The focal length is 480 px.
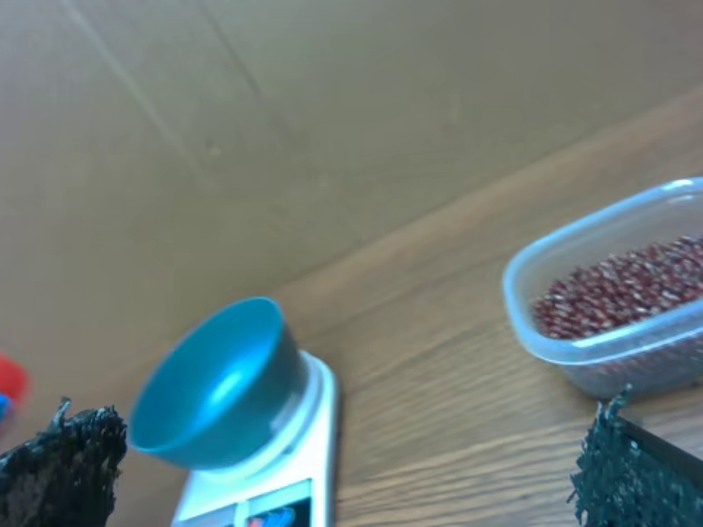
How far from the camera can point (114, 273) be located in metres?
0.74

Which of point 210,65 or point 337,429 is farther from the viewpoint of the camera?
point 210,65

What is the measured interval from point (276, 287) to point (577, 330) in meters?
0.50

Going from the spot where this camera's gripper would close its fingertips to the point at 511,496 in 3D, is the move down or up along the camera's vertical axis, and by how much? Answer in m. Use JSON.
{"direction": "down", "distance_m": 0.111}

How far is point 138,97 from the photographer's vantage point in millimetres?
589

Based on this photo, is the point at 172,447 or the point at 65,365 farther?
the point at 65,365

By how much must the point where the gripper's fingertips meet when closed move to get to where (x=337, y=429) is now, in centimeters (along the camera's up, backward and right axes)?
(-11.3, -32.8, -1.3)

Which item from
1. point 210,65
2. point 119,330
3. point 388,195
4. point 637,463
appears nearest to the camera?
point 637,463

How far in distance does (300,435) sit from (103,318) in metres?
0.54

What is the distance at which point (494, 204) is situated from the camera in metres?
0.57

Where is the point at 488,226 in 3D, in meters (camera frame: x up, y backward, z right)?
(0.043, -0.544, 0.157)

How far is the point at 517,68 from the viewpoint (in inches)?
21.44

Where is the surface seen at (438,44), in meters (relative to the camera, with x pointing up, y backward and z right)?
(0.249, -0.537, 0.099)

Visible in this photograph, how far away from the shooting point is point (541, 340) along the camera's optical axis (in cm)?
27.9

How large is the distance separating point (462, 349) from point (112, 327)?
0.63 m

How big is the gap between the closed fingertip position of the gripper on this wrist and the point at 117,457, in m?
0.05

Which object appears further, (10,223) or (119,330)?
(119,330)

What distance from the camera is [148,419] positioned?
43.6 centimetres

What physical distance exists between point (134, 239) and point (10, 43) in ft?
0.91

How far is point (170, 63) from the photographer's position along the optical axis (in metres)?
0.56

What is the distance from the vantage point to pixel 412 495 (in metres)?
0.33

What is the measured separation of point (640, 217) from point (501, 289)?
0.14m

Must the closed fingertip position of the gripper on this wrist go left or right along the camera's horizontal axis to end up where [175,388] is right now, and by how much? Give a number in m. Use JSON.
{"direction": "left", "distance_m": 0.176}

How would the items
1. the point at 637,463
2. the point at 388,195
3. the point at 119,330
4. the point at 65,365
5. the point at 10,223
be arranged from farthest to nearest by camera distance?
the point at 65,365 > the point at 119,330 > the point at 10,223 > the point at 388,195 > the point at 637,463

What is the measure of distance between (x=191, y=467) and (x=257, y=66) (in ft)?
1.43

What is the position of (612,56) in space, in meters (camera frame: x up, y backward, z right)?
(0.236, -0.532, 0.298)

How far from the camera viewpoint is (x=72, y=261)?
729mm
